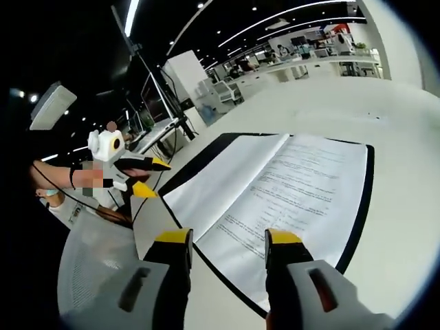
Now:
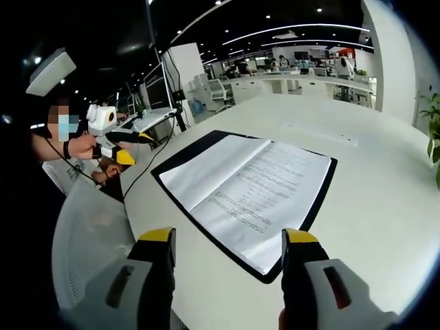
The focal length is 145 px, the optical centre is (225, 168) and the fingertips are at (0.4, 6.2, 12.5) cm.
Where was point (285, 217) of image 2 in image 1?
[323, 245]
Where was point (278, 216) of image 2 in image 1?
[311, 246]
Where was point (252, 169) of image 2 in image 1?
[270, 178]
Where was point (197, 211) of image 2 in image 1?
[205, 242]
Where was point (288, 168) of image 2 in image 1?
[317, 168]
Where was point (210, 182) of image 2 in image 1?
[219, 201]
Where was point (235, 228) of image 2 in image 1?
[252, 267]
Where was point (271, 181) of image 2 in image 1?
[297, 191]
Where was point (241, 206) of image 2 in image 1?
[259, 234]
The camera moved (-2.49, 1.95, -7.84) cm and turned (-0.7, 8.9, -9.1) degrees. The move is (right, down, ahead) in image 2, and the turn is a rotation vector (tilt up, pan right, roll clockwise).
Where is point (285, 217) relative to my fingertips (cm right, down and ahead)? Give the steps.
Same point in image 1: (323, 245)
Lens distortion: too large to triangulate
Depth by eye ≈ 21.2 cm
Right of the camera ≈ 9.7 cm
Down from the camera ≈ 8.0 cm
Offset = (right, down, depth) − fingertips = (9.7, 8.0, 21.2) − (0.4, 6.2, 12.5) = (9.3, 1.8, 8.7) cm
Would the fingertips close on that exact spot? no
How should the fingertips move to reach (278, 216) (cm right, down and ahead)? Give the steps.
Same point in image 1: (311, 246)
Lens distortion: too large to triangulate
Depth by eye ≈ 21.7 cm
Right of the camera ≈ 8.5 cm
Down from the camera ≈ 8.0 cm
Offset = (right, down, depth) − fingertips = (8.5, 8.0, 21.7) − (0.4, 6.2, 12.5) = (8.1, 1.8, 9.2) cm
Would the fingertips close on that exact spot? no
